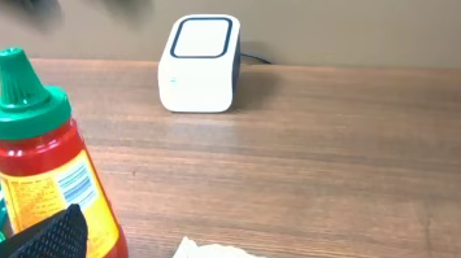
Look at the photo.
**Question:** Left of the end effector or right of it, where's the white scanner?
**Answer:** left

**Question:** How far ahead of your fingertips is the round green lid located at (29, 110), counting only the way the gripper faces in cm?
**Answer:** 11.9

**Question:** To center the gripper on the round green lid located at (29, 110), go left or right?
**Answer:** left

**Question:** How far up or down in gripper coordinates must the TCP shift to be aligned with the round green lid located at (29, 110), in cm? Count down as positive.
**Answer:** 3.7

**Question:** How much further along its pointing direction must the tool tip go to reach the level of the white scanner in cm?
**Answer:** 41.2

